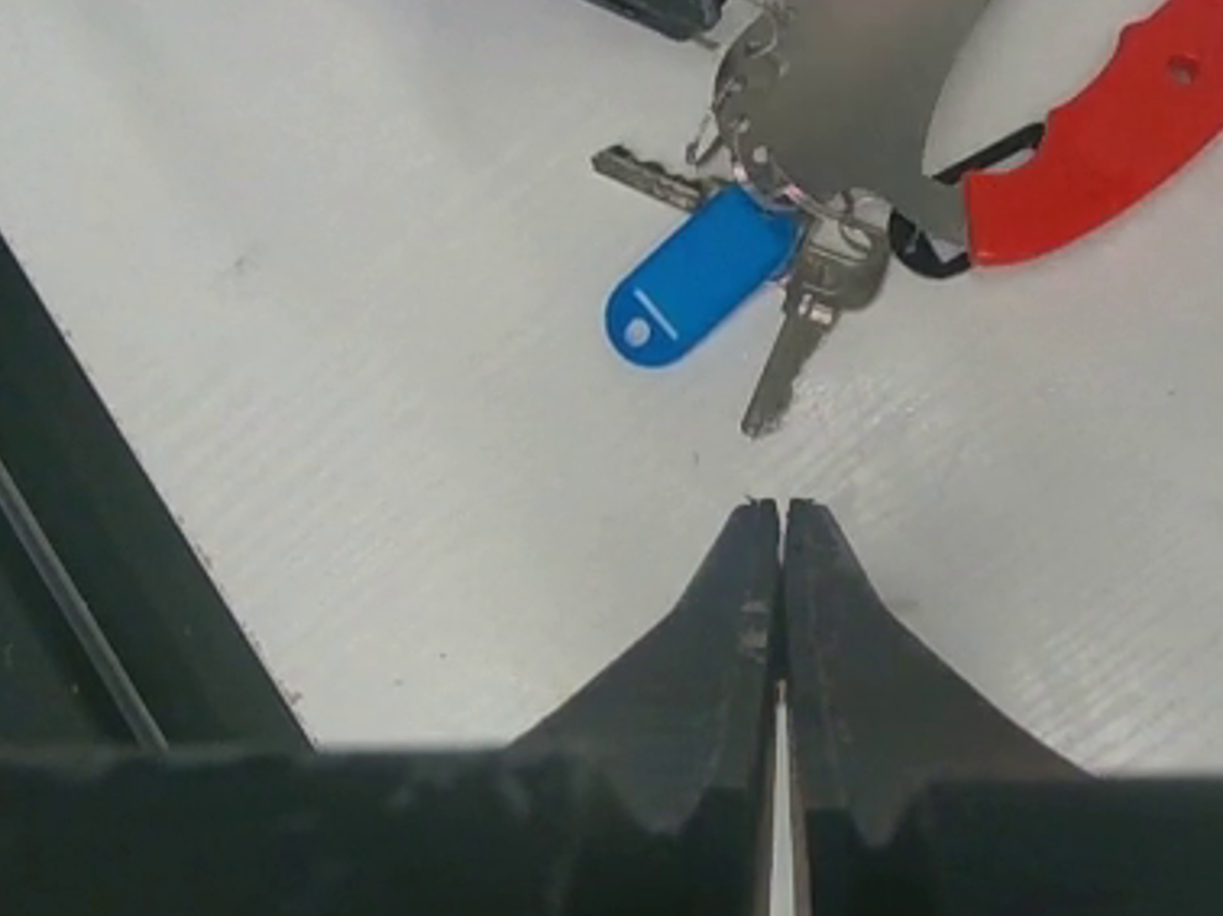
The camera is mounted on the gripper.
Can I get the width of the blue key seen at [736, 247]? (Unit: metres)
0.022 metres
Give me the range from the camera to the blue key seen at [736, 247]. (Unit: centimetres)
27.3 centimetres
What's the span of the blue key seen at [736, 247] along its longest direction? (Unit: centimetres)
4.5 centimetres
